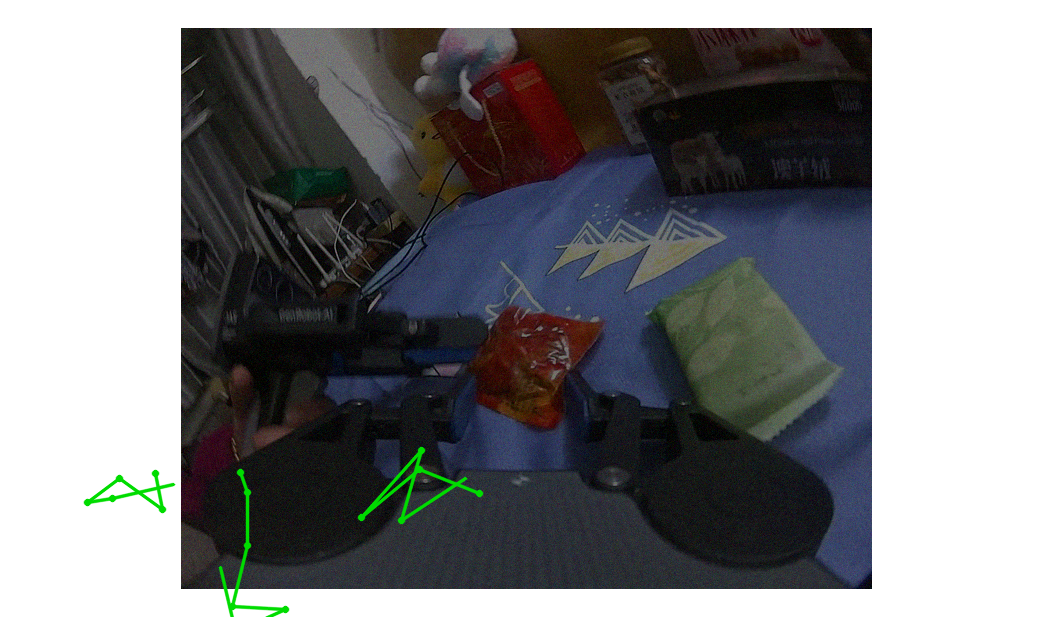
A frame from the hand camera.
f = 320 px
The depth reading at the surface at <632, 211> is 26 centimetres.
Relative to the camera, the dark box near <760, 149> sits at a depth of 16 centimetres.
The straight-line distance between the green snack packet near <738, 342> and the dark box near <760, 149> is 16 centimetres.
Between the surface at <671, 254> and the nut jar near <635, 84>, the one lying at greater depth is the nut jar near <635, 84>.
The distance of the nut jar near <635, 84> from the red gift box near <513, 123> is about 19 centimetres.
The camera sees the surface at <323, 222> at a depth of 77 centimetres.
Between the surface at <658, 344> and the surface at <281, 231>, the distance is 94 centimetres.
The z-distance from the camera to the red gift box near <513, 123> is 43 centimetres.
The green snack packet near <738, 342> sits 11 centimetres from the camera.
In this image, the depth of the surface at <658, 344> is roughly 15 centimetres.
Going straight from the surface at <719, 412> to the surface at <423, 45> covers 77 centimetres.
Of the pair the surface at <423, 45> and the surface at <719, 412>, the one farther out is the surface at <423, 45>.
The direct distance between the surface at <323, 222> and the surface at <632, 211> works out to 85 centimetres.
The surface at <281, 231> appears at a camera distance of 69 centimetres.
